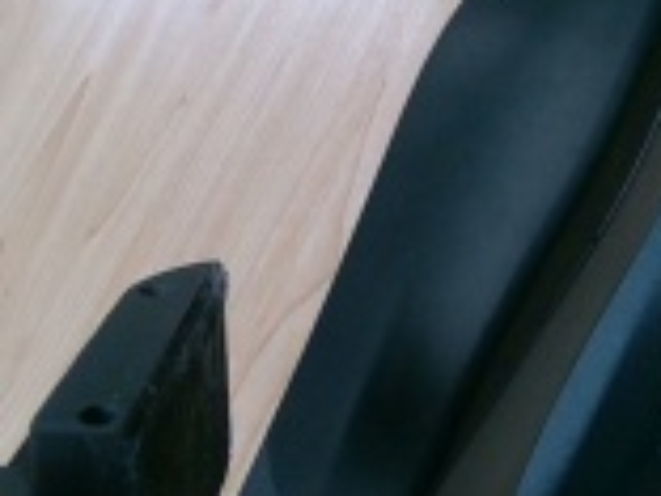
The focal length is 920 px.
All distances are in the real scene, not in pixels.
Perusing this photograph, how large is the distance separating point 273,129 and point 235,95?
0.026 meters

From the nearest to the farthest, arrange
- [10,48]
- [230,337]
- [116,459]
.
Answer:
[116,459]
[230,337]
[10,48]

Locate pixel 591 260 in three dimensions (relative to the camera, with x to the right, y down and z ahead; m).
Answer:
(0.031, 0.002, 0.109)

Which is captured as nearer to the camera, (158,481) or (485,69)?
(158,481)

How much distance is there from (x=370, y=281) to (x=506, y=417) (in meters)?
0.025

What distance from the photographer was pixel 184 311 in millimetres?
92

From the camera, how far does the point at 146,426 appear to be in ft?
0.244

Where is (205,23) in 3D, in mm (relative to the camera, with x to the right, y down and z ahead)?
(-44, -80, 332)

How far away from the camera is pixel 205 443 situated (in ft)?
0.305

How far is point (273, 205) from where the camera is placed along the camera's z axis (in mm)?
278

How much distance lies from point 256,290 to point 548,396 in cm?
15.6

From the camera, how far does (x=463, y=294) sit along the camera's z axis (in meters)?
0.114

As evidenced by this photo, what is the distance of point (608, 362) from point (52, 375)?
0.642 feet

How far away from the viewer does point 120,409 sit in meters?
0.074

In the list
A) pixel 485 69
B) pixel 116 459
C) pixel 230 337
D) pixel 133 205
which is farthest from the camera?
pixel 133 205

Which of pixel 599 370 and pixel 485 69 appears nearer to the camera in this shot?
pixel 485 69

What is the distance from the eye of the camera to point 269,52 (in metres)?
0.305

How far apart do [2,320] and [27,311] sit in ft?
0.048

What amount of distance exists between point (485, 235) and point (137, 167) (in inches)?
8.98

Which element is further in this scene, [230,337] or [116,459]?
[230,337]

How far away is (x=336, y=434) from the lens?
0.118 meters

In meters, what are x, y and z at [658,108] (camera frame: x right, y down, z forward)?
(0.041, -0.017, 0.113)

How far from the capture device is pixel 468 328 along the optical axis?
112mm
